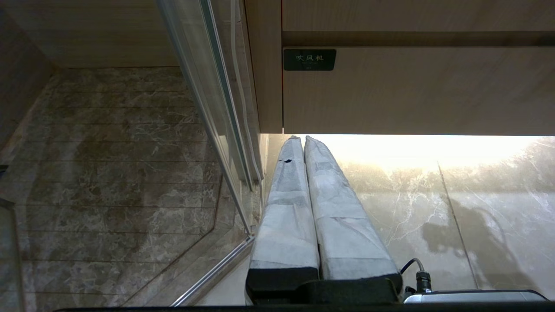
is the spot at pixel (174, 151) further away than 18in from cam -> yes
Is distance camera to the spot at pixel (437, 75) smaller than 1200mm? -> yes
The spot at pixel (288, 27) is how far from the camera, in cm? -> ~46.4cm
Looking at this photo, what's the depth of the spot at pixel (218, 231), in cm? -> ~74.1cm
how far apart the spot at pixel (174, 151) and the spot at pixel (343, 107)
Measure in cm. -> ~53.6cm
